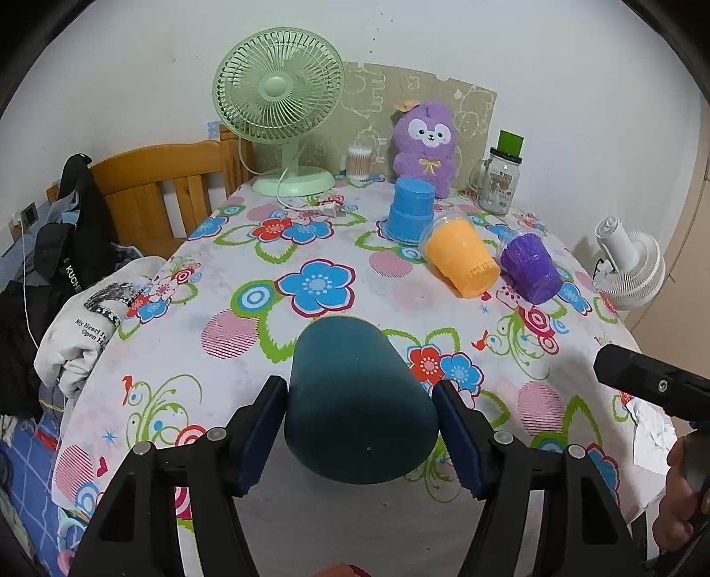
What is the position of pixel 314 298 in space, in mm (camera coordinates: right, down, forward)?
(-43, -11, 274)

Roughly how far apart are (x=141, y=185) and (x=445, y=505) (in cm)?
92.1

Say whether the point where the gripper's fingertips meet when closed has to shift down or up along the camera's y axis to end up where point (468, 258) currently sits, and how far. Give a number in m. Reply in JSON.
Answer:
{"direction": "up", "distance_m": 0.088}

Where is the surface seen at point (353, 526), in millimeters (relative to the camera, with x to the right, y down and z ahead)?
(-2, 133, 128)

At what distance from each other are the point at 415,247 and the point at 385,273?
0.267 ft

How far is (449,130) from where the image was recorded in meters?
0.47

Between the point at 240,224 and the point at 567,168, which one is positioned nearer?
the point at 240,224

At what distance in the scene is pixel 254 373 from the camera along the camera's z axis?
0.20m

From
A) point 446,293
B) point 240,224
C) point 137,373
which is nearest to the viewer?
point 137,373

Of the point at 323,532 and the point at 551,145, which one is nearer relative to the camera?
the point at 323,532

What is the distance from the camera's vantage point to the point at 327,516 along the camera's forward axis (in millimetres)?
132

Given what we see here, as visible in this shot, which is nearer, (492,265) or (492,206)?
(492,265)

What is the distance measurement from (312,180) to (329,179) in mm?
51

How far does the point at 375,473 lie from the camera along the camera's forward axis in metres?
0.10

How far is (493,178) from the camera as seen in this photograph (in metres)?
0.47

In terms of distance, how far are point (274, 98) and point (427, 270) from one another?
13.69 inches

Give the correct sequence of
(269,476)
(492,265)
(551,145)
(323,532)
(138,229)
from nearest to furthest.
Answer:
1. (323,532)
2. (269,476)
3. (492,265)
4. (551,145)
5. (138,229)

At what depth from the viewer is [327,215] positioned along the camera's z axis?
0.42 metres

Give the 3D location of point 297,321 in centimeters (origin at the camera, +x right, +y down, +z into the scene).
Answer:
(-5.6, 1.1, 24.9)

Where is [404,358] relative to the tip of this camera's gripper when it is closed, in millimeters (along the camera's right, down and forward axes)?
(40, 7, 97)

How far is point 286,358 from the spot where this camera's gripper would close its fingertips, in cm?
10.6

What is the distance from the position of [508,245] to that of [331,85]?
0.36 m

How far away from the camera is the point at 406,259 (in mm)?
338

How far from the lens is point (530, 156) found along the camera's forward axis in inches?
20.75

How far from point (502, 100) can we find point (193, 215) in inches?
33.74

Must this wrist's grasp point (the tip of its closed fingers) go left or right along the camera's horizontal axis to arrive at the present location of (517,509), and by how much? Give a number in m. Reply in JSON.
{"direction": "right", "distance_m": 0.040}

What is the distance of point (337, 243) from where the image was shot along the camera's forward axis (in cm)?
35.4
